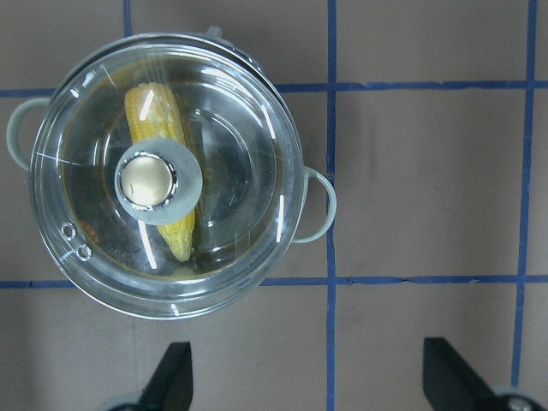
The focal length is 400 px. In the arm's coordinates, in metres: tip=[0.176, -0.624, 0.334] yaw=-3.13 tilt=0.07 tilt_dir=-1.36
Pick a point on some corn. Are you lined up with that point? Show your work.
Corn: at (160, 120)
Going straight down, the gripper lands at: (290, 241)
Gap right in the picture ≈ -0.126 m
Gap up in the picture ≈ 0.134 m
Picture right, in the arm's axes = (cos(yaw), sin(yaw)) = (cos(-3.13), sin(-3.13)) = (-1.000, -0.012)
Picture up, in the arm's axes = (-sin(yaw), cos(yaw)) = (0.012, -1.000)
Move = gap right * picture right + gap up * picture up = -0.126 * (-1.000, -0.012) + 0.134 * (0.012, -1.000) = (0.128, -0.132) m
Target = tip + move = (0.176, -0.624) + (0.128, -0.132) = (0.304, -0.756) m
Distance to move = sqrt(0.128^2 + (-0.132)^2) = 0.184 m
Lined up (within 0.02 m)? 0.184 >= 0.02, so no
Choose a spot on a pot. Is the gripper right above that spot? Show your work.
Pot: at (169, 175)
Going straight down, the gripper lands at: (290, 241)
Gap right in the picture ≈ -0.089 m
Gap up in the picture ≈ 0.076 m
Picture right, in the arm's axes = (cos(yaw), sin(yaw)) = (cos(-3.13), sin(-3.13)) = (-1.000, -0.012)
Picture up, in the arm's axes = (-sin(yaw), cos(yaw)) = (0.012, -1.000)
Move = gap right * picture right + gap up * picture up = -0.089 * (-1.000, -0.012) + 0.076 * (0.012, -1.000) = (0.090, -0.075) m
Target = tip + move = (0.176, -0.624) + (0.090, -0.075) = (0.266, -0.699) m
Distance to move = sqrt(0.090^2 + (-0.075)^2) = 0.117 m
Lined up (within 0.02 m)? 0.117 >= 0.02, so no
